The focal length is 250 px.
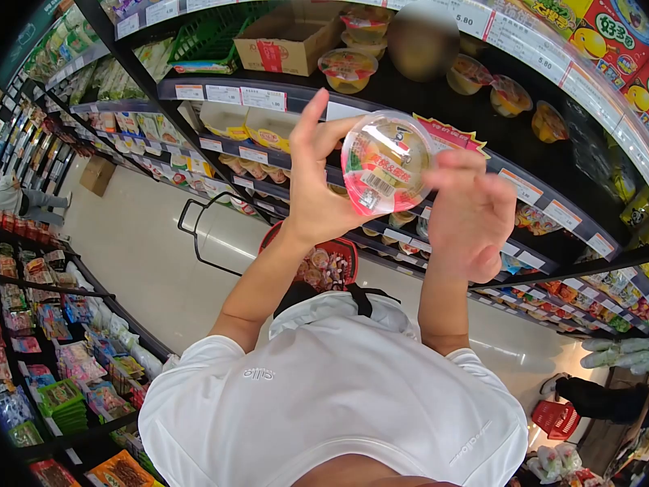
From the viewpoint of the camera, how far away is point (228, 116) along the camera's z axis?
0.631 m

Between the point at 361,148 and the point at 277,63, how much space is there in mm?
304

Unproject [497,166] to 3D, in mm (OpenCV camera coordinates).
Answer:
(269, -122, 308)

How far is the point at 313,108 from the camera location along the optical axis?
0.160 meters

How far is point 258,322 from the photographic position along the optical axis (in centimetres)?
36.3

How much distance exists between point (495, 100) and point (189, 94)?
23.52 inches

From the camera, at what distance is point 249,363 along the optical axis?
0.256 meters

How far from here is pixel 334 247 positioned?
1.337 m

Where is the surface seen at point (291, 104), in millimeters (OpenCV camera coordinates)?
(-59, -235, 373)

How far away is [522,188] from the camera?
30.8cm

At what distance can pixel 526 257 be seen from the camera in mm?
517

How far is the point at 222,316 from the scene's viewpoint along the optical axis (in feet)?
1.203

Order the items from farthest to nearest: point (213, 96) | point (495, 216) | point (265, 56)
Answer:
1. point (213, 96)
2. point (265, 56)
3. point (495, 216)

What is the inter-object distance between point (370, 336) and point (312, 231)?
0.196m

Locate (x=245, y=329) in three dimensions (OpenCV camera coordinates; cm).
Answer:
(-11.8, 12.7, 34.1)

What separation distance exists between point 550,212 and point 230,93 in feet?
2.053

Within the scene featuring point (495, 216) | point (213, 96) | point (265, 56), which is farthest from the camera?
point (213, 96)

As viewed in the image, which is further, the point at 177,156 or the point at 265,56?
the point at 177,156

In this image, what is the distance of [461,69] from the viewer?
291 millimetres

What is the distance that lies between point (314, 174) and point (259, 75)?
1.132 feet

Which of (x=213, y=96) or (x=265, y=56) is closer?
(x=265, y=56)

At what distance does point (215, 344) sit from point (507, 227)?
356mm

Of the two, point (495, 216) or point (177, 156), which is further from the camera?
point (177, 156)
